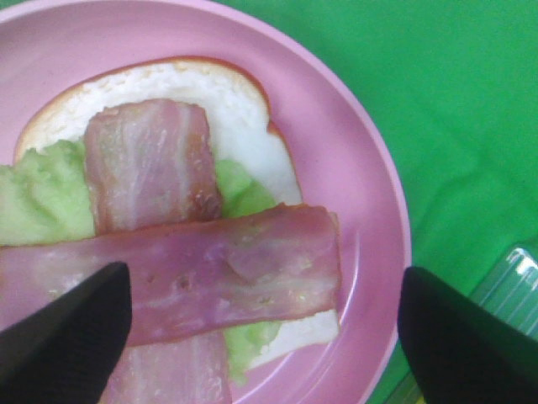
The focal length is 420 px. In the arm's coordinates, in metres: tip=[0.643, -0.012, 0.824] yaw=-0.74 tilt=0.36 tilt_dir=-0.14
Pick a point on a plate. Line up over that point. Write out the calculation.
Plate: at (56, 42)
Where the gripper would land: (243, 262)
Offset right in the image ≈ -0.057 m
Offset up in the image ≈ 0.075 m
Image right, in the arm's axes = (cos(yaw), sin(yaw)) = (cos(-0.74), sin(-0.74)) = (0.738, -0.674)
Image up, in the arm's axes = (-sin(yaw), cos(yaw)) = (0.674, 0.738)
Move = offset right × image right + offset up × image up = -0.057 × (0.738, -0.674) + 0.075 × (0.674, 0.738) = (0.008, 0.094) m
Target = tip + move = (0.643, -0.012) + (0.008, 0.094) = (0.651, 0.082) m
Distance to move = √(0.008² + 0.094²) = 0.094 m
Lined up before moving (within 0.02 m)? 0.094 ≥ 0.02, so no
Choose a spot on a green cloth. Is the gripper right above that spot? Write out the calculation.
Green cloth: at (441, 73)
Where the gripper would land: (243, 262)
Offset right in the image ≈ 0.099 m
Offset up in the image ≈ 0.070 m
Image right, in the arm's axes = (cos(yaw), sin(yaw)) = (cos(-0.74), sin(-0.74)) = (0.738, -0.674)
Image up, in the arm's axes = (-sin(yaw), cos(yaw)) = (0.674, 0.738)
Move = offset right × image right + offset up × image up = 0.099 × (0.738, -0.674) + 0.070 × (0.674, 0.738) = (0.120, -0.015) m
Target = tip + move = (0.643, -0.012) + (0.120, -0.015) = (0.763, -0.027) m
Distance to move = √(0.120² + (-0.015)²) = 0.121 m
Lined up (within 0.02 m)? 0.121 ≥ 0.02, so no
